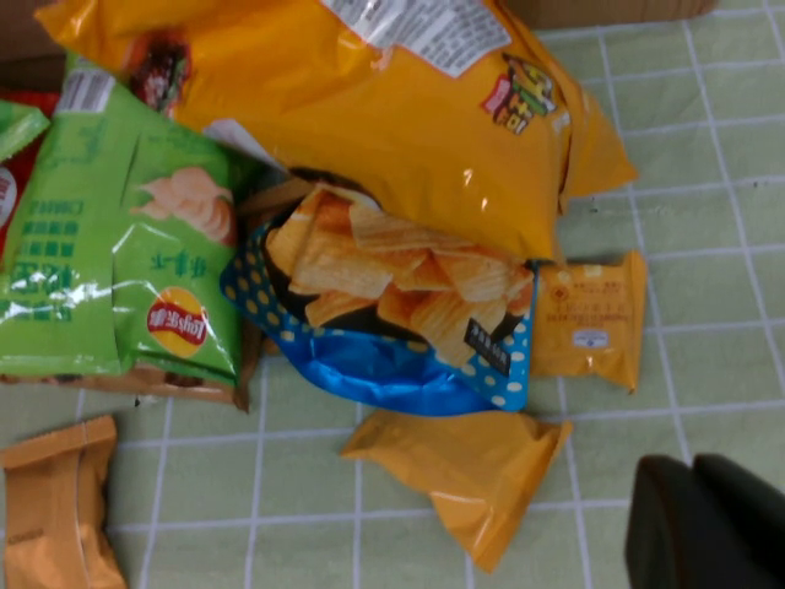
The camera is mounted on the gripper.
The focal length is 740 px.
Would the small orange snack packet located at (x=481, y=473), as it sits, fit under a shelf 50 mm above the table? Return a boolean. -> true
